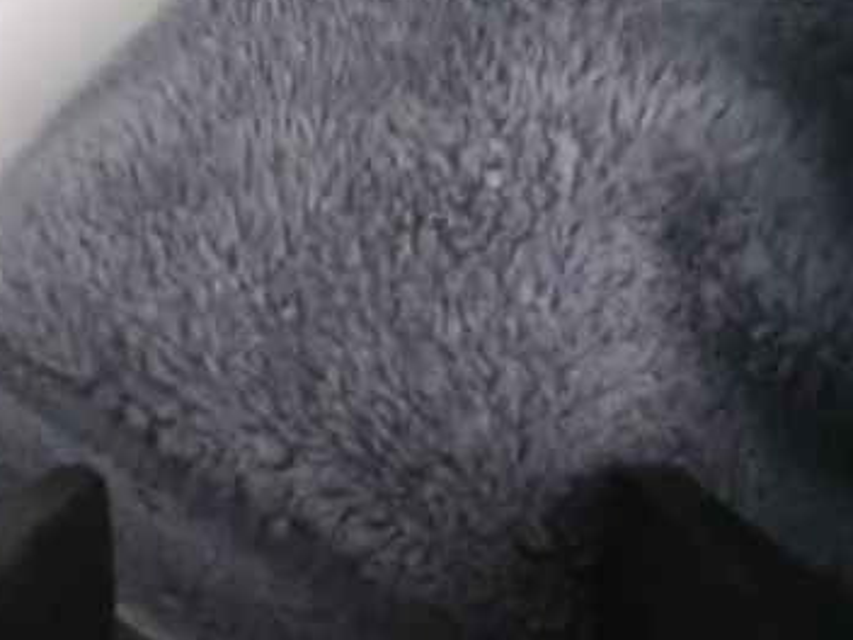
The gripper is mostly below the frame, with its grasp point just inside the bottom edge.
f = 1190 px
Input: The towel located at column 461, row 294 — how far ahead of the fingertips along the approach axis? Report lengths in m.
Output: The towel located at column 461, row 294 is 0.019 m ahead.
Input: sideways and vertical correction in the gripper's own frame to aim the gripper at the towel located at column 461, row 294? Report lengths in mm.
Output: Move the gripper 11 mm right and 28 mm up.
